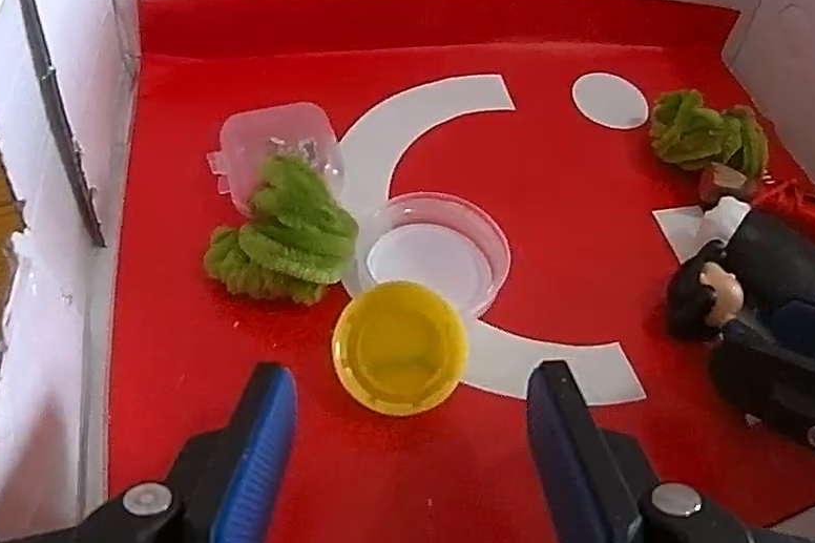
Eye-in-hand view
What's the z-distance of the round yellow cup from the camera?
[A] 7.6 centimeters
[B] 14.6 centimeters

[B] 14.6 centimeters

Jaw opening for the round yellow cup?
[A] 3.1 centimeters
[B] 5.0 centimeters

[A] 3.1 centimeters

